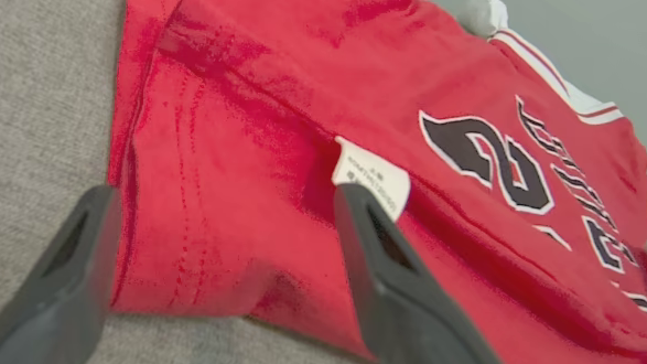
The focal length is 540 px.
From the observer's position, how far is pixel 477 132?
0.26m

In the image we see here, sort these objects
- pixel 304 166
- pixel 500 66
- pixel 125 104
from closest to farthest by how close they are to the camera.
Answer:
pixel 125 104 → pixel 304 166 → pixel 500 66

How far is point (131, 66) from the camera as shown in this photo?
6.10 inches

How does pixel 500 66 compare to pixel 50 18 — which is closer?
pixel 50 18

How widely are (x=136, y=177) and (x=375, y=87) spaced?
0.14 meters

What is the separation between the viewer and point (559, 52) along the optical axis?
81.4 centimetres

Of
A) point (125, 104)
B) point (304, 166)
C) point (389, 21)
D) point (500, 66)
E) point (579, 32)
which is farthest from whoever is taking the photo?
point (579, 32)

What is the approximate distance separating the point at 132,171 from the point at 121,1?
0.07 metres

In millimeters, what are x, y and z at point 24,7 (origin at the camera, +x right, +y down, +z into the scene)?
(-87, -52, 146)

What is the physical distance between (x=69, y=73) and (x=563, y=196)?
23.9 centimetres

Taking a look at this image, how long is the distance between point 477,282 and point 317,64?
10.2 centimetres

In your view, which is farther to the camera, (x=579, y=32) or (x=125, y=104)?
(x=579, y=32)

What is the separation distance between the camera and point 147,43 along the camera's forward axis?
15.8 centimetres

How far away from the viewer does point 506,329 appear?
200 millimetres

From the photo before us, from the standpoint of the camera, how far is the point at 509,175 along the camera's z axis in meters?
0.26

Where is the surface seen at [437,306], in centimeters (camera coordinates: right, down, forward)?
(1.6, 1.8, 8.0)

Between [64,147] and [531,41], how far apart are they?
2.558ft

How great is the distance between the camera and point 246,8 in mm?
199

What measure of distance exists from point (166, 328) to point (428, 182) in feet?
0.31

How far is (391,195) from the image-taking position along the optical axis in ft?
0.53

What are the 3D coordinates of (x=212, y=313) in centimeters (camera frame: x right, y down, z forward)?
(-2.7, 3.3, 13.2)

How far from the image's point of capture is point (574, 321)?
21.9 centimetres

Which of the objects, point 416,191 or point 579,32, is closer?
point 416,191
